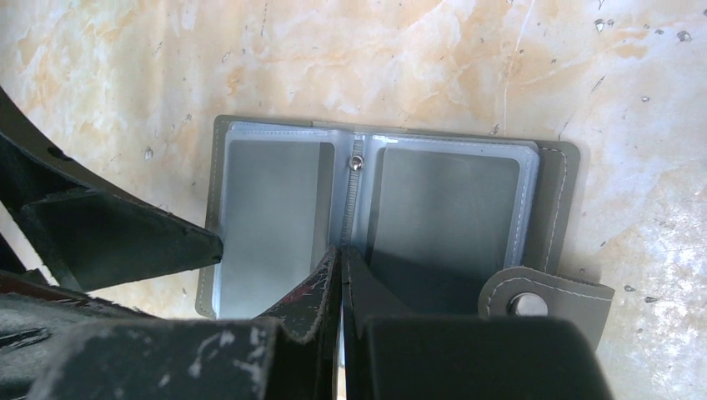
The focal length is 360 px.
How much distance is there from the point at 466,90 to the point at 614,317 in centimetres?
8.8

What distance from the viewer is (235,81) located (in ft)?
0.61

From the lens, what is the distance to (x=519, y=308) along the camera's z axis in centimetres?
10.7

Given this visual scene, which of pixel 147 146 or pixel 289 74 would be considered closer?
pixel 289 74

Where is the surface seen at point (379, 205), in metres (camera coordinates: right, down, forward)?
(0.010, 0.001, 0.142)

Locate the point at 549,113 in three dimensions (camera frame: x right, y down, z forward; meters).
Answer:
(0.064, -0.029, 0.117)

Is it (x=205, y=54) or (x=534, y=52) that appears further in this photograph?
(x=205, y=54)

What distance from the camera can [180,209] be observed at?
21.2 centimetres

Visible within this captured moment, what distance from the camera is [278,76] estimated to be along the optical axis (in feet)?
0.57

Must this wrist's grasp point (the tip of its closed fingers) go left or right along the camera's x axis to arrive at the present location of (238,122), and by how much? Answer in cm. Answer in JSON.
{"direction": "left", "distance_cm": 5.4}

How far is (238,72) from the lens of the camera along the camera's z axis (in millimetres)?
186

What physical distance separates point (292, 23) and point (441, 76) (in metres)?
0.08

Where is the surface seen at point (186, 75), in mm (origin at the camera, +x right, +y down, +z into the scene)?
(-97, -73, 207)

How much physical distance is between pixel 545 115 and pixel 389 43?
2.58 inches

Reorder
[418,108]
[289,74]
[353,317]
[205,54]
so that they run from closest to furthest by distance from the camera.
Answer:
[353,317], [418,108], [289,74], [205,54]

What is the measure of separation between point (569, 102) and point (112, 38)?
279 mm

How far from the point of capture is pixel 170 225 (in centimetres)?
15.8

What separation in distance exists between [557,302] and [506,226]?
2.9 centimetres

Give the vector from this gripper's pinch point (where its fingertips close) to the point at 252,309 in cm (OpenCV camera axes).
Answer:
(-4.4, 3.0, 2.0)

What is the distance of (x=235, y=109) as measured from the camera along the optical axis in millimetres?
187

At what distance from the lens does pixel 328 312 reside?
0.266 ft

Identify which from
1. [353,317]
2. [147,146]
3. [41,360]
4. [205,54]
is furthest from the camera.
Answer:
[147,146]

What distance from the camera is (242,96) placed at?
0.606 feet

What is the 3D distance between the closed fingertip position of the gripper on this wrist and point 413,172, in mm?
43

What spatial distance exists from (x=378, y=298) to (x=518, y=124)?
3.06 inches

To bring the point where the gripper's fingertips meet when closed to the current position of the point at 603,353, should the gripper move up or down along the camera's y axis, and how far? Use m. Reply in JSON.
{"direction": "down", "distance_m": 0.027}

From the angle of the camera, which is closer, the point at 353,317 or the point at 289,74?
the point at 353,317
